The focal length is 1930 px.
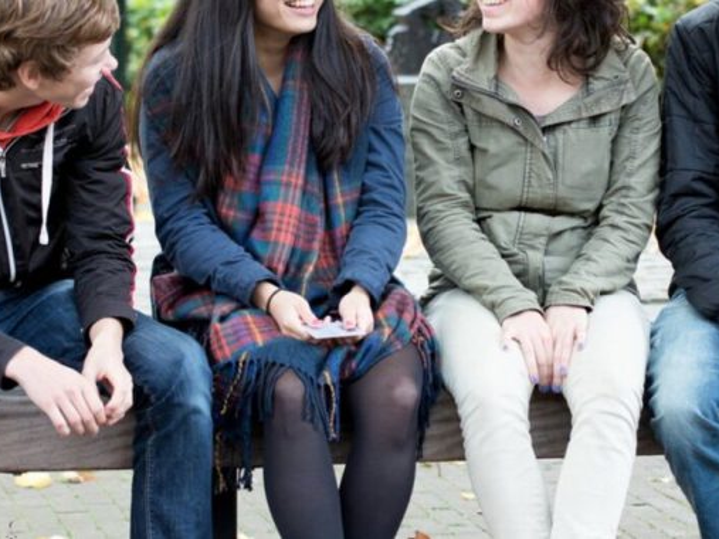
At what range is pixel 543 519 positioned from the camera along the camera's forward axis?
3457mm

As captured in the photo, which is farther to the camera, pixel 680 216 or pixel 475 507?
pixel 475 507

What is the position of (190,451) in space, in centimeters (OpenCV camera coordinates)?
(-30, 32, 346)

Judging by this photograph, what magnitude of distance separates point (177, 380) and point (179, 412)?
2.2 inches

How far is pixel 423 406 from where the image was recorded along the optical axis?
11.8 ft

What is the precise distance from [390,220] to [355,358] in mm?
376

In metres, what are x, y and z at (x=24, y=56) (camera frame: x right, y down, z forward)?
(-0.57, -0.37, 3.35)

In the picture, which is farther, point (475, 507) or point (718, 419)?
point (475, 507)

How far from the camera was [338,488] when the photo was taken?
3.51 metres

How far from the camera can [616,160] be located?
13.0 ft

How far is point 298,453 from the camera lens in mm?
3445

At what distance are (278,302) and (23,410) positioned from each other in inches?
19.6

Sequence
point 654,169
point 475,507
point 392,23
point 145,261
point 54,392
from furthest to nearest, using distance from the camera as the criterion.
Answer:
point 392,23
point 145,261
point 475,507
point 654,169
point 54,392

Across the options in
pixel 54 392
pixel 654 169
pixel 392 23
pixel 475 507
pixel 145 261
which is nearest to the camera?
pixel 54 392

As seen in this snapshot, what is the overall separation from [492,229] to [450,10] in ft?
17.2

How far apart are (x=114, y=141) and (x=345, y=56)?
49cm

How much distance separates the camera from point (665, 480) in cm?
539

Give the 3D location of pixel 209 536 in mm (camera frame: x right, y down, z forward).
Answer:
(-273, 487, 3539)

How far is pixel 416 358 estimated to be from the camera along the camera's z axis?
11.8 feet

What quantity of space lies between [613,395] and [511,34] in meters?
0.86

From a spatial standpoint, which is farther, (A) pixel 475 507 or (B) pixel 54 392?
(A) pixel 475 507

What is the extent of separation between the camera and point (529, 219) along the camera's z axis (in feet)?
13.0

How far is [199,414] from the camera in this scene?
3.44 m
